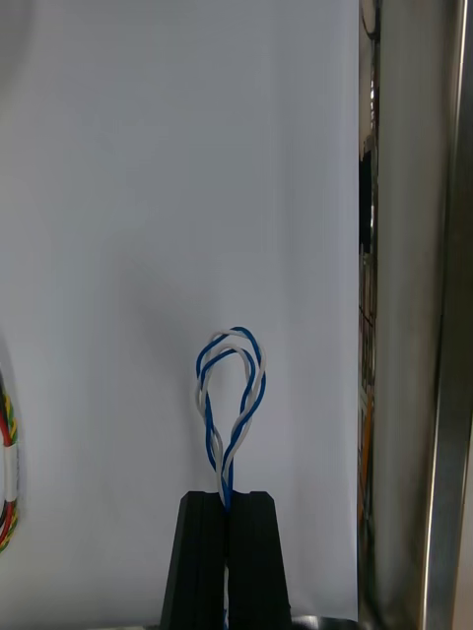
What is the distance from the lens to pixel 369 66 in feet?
0.364

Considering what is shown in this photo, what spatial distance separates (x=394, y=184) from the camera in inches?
4.35

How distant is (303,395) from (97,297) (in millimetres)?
79

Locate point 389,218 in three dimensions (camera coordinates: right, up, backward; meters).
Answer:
(0.048, 0.029, -0.115)

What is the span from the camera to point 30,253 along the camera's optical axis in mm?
125

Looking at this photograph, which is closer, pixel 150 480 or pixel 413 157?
pixel 413 157

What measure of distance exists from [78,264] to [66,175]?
0.027 m

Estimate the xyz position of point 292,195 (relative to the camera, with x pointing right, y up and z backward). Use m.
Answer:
(0.020, 0.037, -0.122)

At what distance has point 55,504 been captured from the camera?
151mm

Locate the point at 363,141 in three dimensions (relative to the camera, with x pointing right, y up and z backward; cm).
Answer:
(4.1, 5.3, -11.7)

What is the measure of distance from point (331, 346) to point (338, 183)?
5.4 cm

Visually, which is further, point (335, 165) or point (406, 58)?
point (335, 165)

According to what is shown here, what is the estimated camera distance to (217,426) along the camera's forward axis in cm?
14.2

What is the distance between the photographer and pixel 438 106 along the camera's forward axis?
0.093 m

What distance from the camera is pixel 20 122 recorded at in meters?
0.115

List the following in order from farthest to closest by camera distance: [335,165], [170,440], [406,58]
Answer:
[170,440], [335,165], [406,58]

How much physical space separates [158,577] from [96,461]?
6.1 centimetres

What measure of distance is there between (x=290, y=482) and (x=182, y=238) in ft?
0.330

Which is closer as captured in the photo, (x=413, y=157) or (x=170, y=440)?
(x=413, y=157)

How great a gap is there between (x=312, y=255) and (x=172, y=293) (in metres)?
0.048

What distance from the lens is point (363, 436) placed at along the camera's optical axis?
0.144 metres

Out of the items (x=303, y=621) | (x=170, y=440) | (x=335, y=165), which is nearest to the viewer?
(x=335, y=165)

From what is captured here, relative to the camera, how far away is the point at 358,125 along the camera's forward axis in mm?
117
